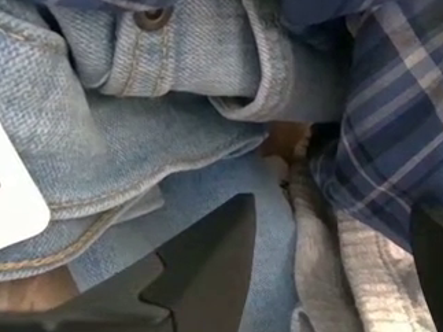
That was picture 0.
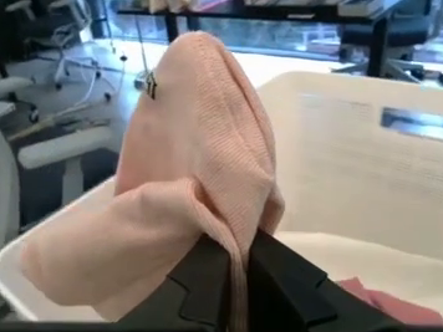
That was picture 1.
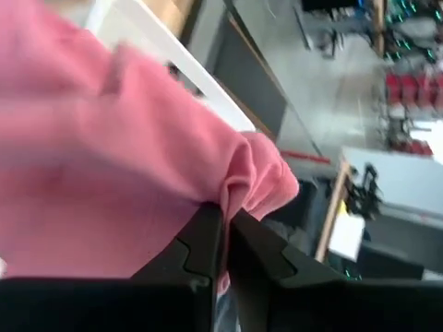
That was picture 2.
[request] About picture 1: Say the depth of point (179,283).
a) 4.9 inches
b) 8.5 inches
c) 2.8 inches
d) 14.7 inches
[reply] c)
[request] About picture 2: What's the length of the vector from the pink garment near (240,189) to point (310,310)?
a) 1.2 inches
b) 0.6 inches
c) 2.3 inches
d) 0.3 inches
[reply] c)
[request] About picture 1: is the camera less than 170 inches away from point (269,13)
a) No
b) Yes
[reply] b)
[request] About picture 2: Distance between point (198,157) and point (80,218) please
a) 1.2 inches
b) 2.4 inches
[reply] b)
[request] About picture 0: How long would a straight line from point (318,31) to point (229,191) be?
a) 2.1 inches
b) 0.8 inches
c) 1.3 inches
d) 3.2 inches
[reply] d)
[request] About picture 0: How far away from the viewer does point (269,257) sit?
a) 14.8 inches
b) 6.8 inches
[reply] b)
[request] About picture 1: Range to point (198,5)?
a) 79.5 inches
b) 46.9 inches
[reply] a)
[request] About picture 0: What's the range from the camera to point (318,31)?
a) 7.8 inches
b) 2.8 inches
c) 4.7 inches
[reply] c)
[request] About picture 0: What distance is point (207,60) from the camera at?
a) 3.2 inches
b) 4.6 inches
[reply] b)
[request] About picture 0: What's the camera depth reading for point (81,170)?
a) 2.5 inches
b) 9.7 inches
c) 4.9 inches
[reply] c)
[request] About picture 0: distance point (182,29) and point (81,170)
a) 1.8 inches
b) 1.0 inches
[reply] a)
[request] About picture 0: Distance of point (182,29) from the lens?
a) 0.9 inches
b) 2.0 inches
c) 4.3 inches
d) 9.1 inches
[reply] c)
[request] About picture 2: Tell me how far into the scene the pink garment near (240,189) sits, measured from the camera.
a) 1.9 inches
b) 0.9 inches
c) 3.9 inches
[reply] c)
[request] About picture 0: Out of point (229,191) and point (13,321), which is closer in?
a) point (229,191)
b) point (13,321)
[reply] b)
